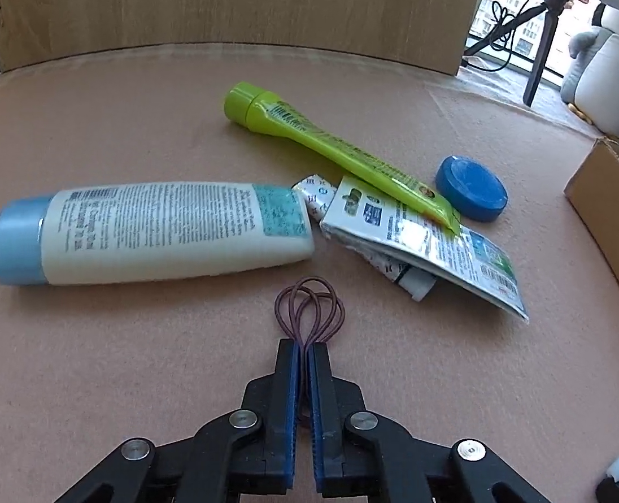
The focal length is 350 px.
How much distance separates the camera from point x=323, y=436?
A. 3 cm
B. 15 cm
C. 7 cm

C

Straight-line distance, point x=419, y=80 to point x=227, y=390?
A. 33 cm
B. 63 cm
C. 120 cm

A

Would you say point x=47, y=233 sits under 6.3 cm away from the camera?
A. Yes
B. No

B

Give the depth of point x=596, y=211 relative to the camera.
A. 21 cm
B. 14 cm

A

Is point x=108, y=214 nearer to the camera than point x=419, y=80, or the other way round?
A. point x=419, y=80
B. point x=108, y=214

B

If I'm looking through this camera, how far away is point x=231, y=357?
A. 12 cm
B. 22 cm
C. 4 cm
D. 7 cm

A

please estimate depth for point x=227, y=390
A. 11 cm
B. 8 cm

A

